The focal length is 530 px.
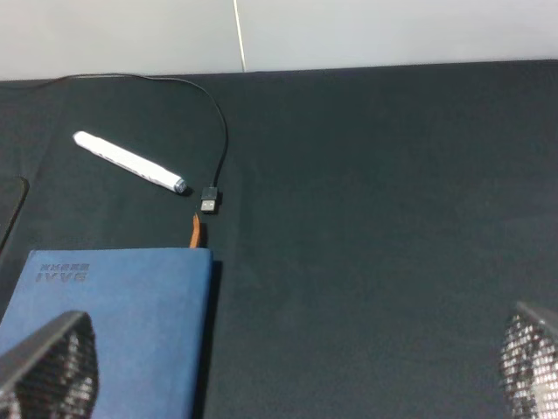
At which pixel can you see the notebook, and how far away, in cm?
(113, 322), 40.9 cm

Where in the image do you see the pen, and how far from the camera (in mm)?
(130, 163), 543 mm

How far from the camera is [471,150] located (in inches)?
21.11

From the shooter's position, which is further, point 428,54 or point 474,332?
point 428,54

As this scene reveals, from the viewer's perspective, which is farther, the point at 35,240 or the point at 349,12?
the point at 349,12

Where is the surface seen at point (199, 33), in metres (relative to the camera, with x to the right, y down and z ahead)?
(-0.093, -0.206, 0.629)

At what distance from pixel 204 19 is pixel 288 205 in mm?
258

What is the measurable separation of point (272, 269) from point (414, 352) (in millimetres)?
133

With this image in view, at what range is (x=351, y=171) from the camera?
1.743ft

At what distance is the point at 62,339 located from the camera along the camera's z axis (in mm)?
104

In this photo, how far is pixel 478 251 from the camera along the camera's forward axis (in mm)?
455

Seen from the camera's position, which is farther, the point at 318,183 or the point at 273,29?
the point at 273,29

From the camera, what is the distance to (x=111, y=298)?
1.392 ft

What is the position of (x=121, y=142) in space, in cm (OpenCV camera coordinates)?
(-17.3, -7.4, 58.6)

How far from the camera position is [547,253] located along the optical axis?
0.448 metres

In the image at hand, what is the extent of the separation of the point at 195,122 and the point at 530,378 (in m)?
0.532

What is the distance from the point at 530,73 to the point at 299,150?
28.6 centimetres

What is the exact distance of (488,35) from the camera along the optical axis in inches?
24.26

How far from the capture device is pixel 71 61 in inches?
26.18
